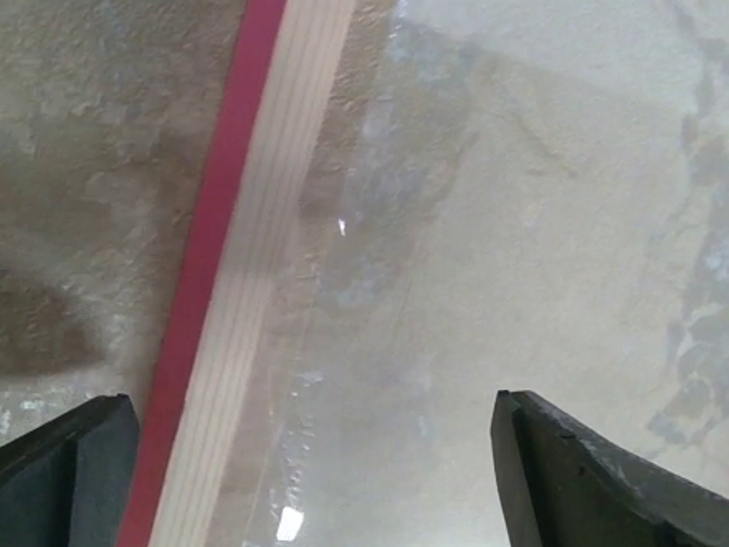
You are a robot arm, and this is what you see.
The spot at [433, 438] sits 8.8in from the camera.
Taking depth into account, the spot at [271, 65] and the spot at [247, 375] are 3.0in apart.
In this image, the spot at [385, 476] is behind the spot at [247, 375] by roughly 1.5in.
